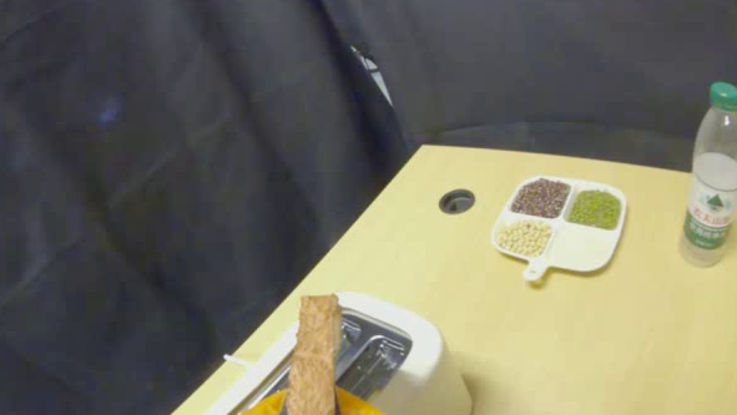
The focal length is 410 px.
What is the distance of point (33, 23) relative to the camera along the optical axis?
0.401 metres

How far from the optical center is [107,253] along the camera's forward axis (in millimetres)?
577

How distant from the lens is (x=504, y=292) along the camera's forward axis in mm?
422

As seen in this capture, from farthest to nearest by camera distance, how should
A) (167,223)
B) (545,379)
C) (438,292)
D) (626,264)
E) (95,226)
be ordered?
1. (167,223)
2. (95,226)
3. (438,292)
4. (626,264)
5. (545,379)

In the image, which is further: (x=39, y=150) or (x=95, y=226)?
(x=95, y=226)

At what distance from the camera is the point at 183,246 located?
26.26 inches

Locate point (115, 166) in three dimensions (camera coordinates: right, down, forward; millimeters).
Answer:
(-402, -84, 564)

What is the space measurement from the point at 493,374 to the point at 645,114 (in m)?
0.475

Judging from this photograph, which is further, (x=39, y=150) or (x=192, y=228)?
(x=192, y=228)

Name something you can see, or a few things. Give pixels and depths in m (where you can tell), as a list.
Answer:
- green cap (725,96)
- white toaster (429,385): 0.214 m
- light wooden table (630,358): 0.295 m

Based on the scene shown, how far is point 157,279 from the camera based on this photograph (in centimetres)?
64.5

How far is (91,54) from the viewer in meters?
0.487

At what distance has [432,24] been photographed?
58.8cm

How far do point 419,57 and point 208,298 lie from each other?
2.071ft

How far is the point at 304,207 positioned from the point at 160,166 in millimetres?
305

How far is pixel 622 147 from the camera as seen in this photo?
1.832 ft

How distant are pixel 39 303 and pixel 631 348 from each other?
0.819m

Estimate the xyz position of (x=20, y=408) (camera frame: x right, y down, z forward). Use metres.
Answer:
(-0.641, 0.424, 0.459)
